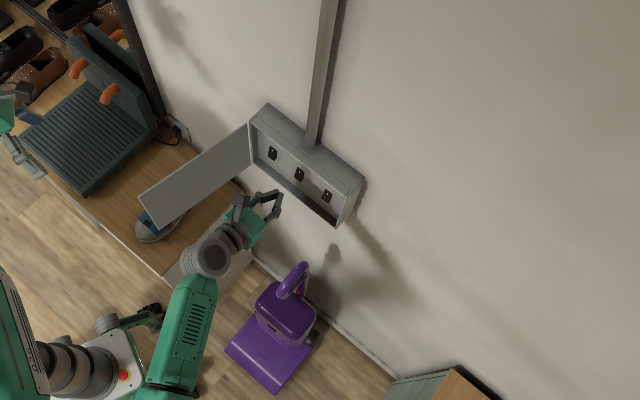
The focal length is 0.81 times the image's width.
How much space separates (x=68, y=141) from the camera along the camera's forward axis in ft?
5.39

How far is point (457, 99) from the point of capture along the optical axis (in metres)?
0.69

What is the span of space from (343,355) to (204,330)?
5.101 ft

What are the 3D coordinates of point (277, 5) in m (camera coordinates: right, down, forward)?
(-0.065, -0.299, 0.806)

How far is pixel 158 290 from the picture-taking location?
2386 millimetres

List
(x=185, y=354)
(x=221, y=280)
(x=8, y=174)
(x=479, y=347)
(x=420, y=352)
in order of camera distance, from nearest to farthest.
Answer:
(x=185, y=354) < (x=479, y=347) < (x=420, y=352) < (x=221, y=280) < (x=8, y=174)

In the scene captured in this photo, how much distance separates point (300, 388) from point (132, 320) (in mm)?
773

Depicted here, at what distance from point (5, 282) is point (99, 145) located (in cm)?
59.3

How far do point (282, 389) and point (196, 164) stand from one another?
1520 mm

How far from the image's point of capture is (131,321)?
205.0 centimetres

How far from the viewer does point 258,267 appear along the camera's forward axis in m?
2.46

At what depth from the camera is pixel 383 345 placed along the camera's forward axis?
6.711 feet

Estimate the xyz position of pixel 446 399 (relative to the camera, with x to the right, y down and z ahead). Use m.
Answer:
(0.361, 0.570, 1.495)

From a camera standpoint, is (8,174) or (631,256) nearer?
(631,256)

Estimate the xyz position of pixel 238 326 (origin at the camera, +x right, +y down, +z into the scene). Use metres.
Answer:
(-0.367, 0.569, 2.357)

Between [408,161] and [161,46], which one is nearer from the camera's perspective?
[408,161]

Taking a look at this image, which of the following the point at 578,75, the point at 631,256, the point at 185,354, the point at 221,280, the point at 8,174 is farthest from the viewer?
the point at 8,174

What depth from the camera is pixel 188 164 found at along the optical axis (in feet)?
3.37

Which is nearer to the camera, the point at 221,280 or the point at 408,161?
the point at 408,161

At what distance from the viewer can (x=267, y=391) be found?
2.27 metres

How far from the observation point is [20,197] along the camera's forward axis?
8.169ft

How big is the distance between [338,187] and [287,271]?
4.059 feet

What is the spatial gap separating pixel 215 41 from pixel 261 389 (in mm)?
1673
